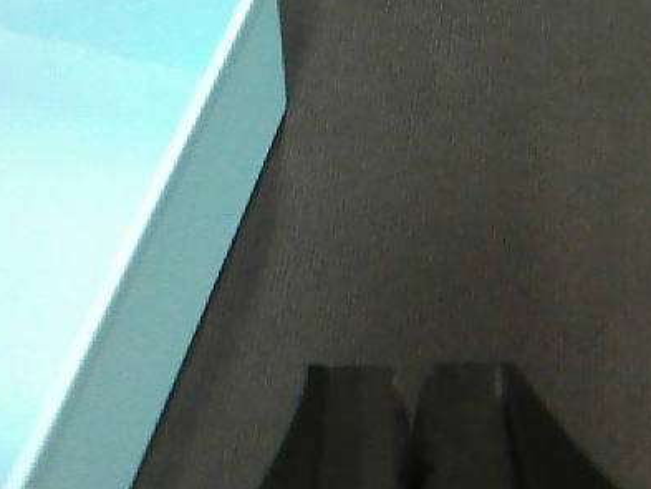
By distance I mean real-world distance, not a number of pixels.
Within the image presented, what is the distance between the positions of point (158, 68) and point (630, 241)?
222 mm

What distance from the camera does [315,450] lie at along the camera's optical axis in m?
0.096

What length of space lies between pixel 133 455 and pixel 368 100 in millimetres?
179

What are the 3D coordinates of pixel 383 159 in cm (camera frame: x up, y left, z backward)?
(3.7, -2.5, -35.9)

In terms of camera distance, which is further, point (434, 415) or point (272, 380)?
point (272, 380)

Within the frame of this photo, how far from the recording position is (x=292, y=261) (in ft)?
1.130

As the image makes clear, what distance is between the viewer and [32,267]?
0.345m

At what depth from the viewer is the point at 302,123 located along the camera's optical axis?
37.3 centimetres

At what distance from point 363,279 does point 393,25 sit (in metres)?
0.132

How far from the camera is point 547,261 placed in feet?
1.084

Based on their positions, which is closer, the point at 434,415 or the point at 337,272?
the point at 434,415

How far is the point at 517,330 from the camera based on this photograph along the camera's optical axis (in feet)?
1.051

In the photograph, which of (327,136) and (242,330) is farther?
(327,136)

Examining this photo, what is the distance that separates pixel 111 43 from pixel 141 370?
0.171 m

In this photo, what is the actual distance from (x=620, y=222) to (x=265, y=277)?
14.9 cm

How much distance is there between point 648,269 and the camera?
1.062 ft

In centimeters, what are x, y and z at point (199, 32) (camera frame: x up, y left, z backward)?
(9.0, 5.3, -35.2)

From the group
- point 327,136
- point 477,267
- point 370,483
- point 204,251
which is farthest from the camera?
point 327,136

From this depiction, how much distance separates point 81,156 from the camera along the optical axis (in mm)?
364

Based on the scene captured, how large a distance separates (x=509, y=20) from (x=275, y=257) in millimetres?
161

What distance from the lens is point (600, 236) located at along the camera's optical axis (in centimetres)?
33.2

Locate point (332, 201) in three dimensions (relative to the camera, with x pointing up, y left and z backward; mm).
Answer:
(19, -3, -354)

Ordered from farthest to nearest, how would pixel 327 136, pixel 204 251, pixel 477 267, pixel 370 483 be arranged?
pixel 327 136
pixel 477 267
pixel 204 251
pixel 370 483
